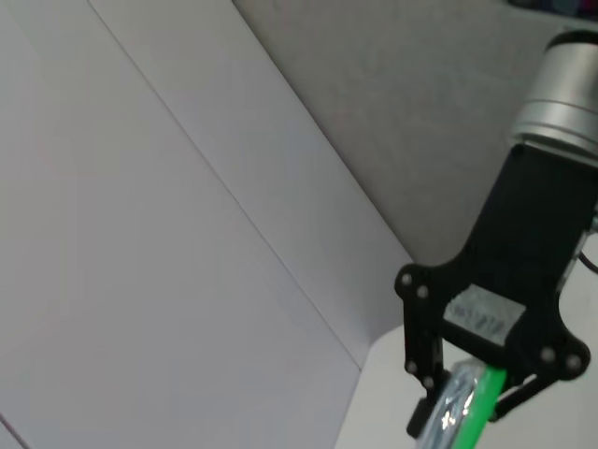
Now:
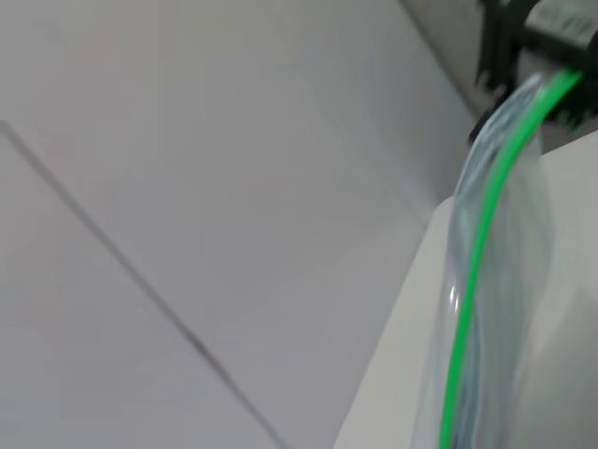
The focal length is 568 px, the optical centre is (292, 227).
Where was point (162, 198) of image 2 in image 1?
[78, 373]
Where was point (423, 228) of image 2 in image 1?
[360, 370]
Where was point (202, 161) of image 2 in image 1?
[125, 326]
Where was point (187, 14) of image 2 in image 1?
[117, 179]
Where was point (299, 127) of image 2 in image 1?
[230, 278]
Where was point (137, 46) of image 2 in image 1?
[63, 215]
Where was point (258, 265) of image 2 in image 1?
[183, 434]
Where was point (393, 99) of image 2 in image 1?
[325, 241]
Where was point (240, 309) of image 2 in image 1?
out of view
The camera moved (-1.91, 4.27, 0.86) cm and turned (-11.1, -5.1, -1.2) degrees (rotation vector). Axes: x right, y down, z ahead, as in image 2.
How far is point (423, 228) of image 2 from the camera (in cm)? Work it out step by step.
Match in image 1: (360, 370)
Lens distortion: small
With the camera's turn undone = (360, 370) rotated by (11.1, 5.1, 1.2) degrees = (407, 260)
Parallax in y = 260 - 228 = 32 px
Pixels from centre = 260 - 227 = 33 px
Depth = (focal length · move down - pixels from centre · move ahead) / parallax = (568 · 4.27 - 33 · 0.86) / 32 = (2425.36 - 28.38) / 32 = 2396.98 / 32 = 74.9 cm
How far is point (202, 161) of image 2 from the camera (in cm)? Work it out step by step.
Match in image 1: (125, 326)
Lens distortion: small
With the camera's turn undone = (125, 326) rotated by (11.1, 5.1, 1.2) degrees = (180, 211)
Parallax in y = 211 - 161 = 50 px
Pixels from centre = 211 - 227 = -16 px
Depth = (focal length · move down - pixels from centre · move ahead) / parallax = (568 · 4.27 - (-16) · 0.86) / 50 = (2425.36 - (-13.76)) / 50 = 2439.12 / 50 = 48.8 cm
